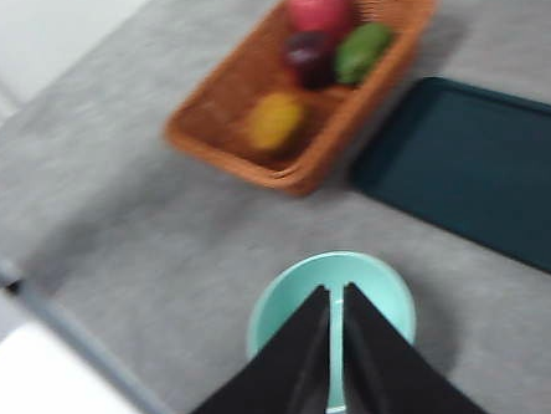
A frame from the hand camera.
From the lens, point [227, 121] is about 621 mm away.
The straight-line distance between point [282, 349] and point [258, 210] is 463 mm.
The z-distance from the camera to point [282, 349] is 94 mm.
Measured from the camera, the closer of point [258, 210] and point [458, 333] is point [458, 333].
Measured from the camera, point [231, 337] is 486 mm away.
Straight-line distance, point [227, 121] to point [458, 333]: 338 mm.
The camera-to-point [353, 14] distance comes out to 622 mm.
